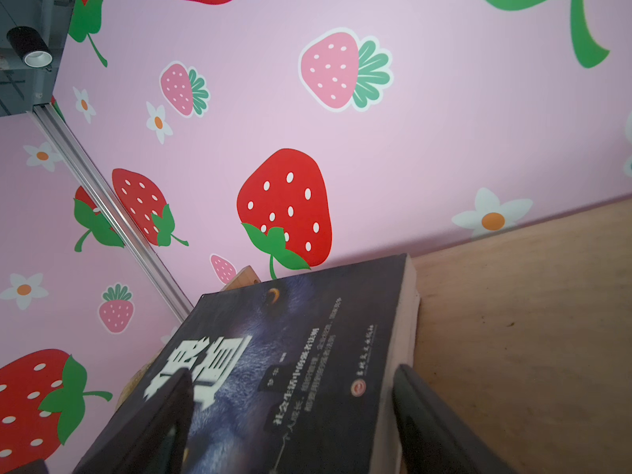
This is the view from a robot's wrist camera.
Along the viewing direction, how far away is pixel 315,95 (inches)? approximately 11.7in
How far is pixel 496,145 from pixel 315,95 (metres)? approximately 0.182m
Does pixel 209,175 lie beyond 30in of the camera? nope
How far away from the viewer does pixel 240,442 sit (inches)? approximately 4.9in
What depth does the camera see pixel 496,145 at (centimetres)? approximately 25.0cm
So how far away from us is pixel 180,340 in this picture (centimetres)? approximately 23.3cm
